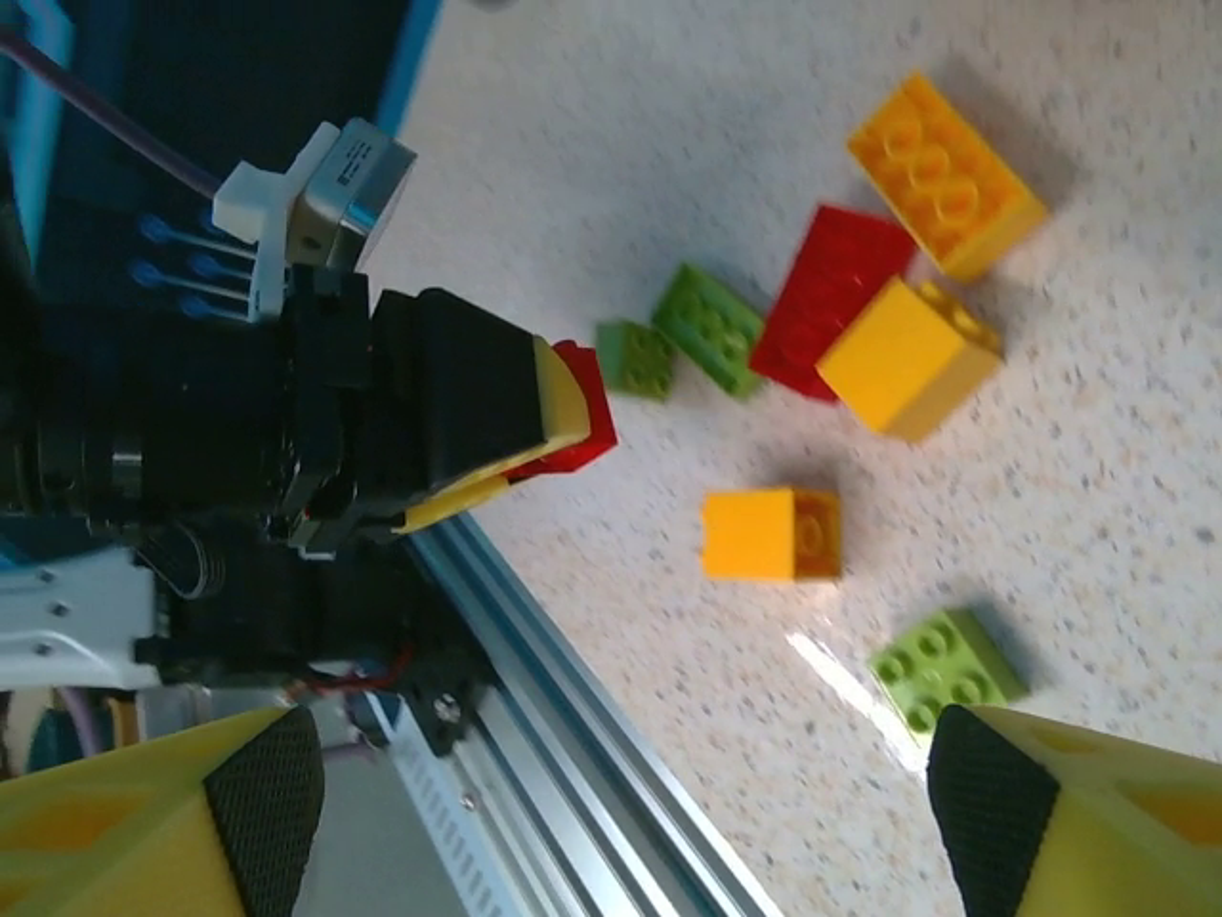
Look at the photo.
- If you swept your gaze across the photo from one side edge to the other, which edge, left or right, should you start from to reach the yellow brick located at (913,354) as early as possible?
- Right
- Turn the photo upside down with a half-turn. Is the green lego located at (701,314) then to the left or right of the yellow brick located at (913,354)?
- Right
